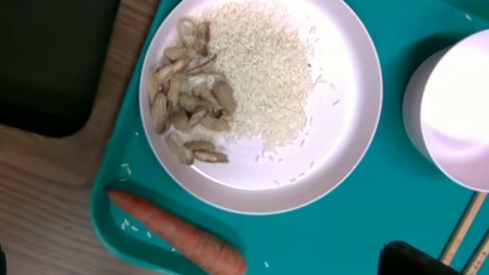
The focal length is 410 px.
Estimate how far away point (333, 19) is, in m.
0.319
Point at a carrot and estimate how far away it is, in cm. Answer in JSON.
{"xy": [218, 257], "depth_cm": 32.0}
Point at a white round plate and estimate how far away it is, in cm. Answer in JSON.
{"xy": [274, 184], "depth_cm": 33.8}
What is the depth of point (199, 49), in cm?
31.4
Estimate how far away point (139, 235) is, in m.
0.341
